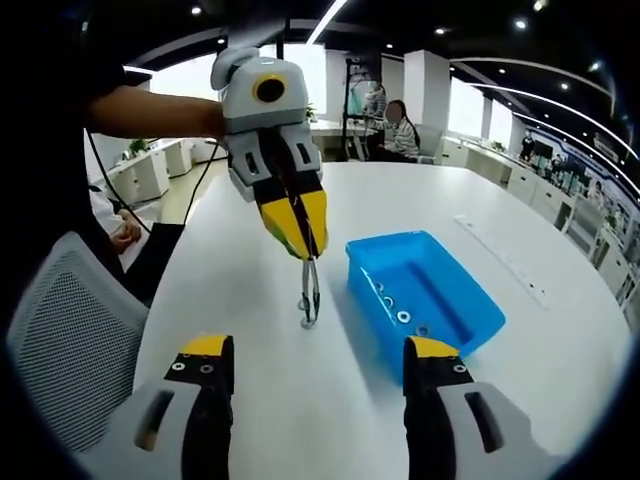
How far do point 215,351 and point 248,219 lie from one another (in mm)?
309

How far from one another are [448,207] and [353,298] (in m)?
0.389

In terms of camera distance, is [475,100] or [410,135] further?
[475,100]

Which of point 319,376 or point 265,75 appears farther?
point 319,376

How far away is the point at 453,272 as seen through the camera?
21.5cm

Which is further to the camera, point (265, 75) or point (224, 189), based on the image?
point (224, 189)

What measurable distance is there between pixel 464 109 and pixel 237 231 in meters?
5.236

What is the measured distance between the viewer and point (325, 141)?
2559mm

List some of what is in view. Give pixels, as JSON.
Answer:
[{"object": "tweezers", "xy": [311, 284]}]

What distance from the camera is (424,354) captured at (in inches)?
4.39

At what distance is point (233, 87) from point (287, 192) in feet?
0.330

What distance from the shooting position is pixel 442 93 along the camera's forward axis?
280.2 cm

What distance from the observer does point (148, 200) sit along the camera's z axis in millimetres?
2407

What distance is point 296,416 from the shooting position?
0.132m

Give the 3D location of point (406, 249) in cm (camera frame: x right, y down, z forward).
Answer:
(11.5, 0.7, 27.0)

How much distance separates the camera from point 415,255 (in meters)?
0.276

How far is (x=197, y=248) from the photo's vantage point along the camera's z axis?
314 millimetres

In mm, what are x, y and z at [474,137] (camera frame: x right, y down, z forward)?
(3640, -2547, 3555)
